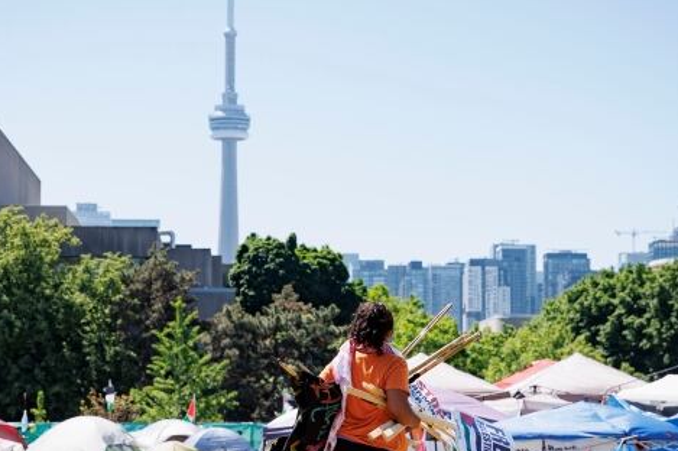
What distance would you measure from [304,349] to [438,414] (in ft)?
200

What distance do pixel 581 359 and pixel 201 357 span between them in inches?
1209

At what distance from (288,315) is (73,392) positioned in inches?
539

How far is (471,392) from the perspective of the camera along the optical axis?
129 feet

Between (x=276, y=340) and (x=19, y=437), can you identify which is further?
(x=276, y=340)

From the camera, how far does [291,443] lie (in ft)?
40.5

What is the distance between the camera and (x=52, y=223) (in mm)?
68453

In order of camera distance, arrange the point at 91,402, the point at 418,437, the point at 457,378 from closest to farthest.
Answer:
the point at 418,437
the point at 457,378
the point at 91,402

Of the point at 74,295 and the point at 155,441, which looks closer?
the point at 155,441

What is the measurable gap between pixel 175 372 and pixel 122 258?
33.2 ft

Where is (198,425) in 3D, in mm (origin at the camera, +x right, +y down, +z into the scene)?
(-3978, 5683, 47137)

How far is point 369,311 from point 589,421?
19.8m

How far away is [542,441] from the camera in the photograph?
30410mm

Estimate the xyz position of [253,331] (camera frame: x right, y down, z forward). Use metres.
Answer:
(-3.87, 4.82, 75.52)

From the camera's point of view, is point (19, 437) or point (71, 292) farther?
point (71, 292)

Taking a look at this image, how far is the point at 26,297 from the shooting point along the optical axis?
6519cm

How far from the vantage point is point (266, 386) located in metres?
74.0

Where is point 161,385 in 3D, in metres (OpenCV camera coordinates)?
(-7.09, 6.37, 66.25)

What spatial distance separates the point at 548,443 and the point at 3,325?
3803cm

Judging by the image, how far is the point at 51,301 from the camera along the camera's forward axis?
216ft

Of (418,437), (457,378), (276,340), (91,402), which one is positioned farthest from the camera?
(276,340)

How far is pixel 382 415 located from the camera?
1175 centimetres

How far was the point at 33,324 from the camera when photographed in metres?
65.1
